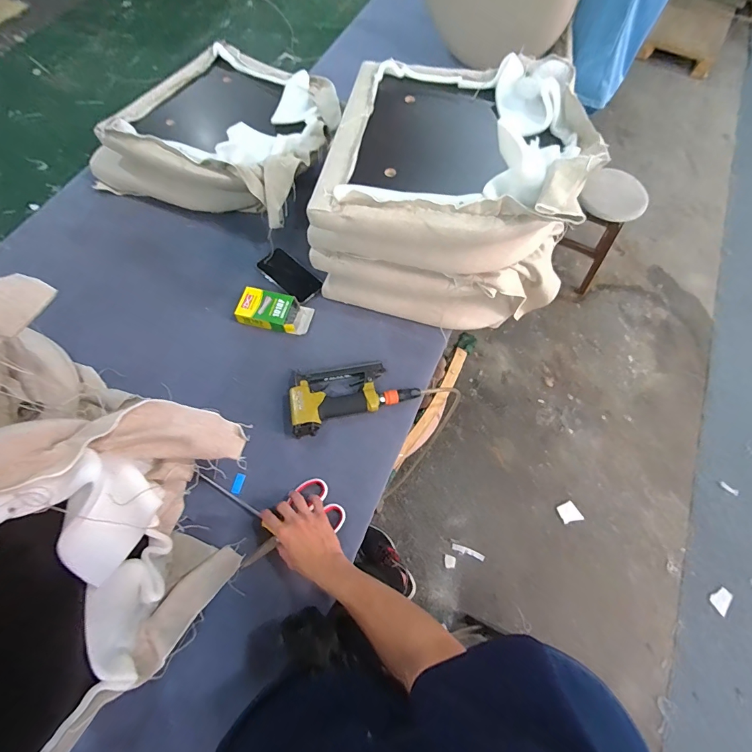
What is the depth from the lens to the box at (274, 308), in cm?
86.1
